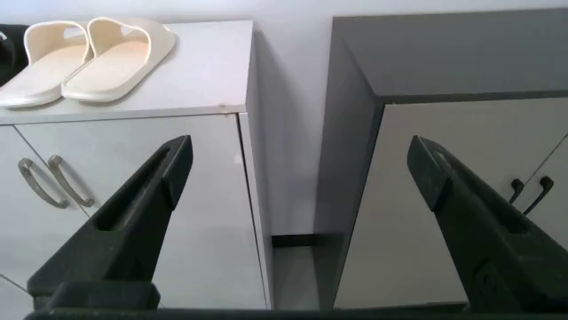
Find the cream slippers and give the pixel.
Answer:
[87,56]

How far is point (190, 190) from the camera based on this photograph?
413 mm

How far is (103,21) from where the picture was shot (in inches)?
16.05
